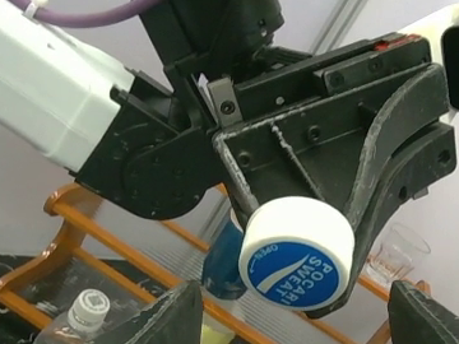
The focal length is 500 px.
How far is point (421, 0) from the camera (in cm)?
82.0
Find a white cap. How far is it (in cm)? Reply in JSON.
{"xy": [89, 308], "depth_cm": 44.7}
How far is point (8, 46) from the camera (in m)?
0.238
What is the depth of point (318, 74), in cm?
19.9
